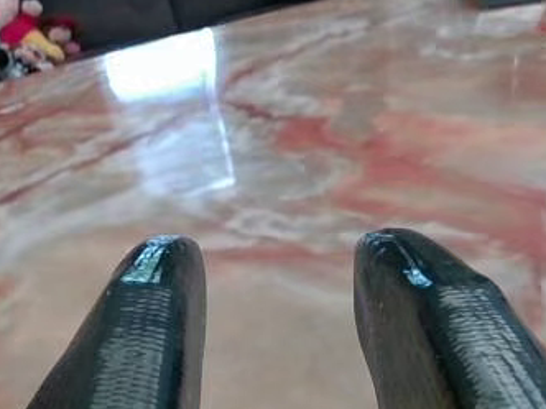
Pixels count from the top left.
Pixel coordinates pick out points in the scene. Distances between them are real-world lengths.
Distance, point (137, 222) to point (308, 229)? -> 10.0 cm
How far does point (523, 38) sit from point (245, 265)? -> 37.4 cm
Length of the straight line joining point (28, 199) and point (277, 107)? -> 19.3 cm
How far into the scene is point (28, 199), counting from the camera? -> 42.5 cm
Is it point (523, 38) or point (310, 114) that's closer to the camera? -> point (310, 114)
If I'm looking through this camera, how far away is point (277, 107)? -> 50.5 cm
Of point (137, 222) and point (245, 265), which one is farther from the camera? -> point (137, 222)
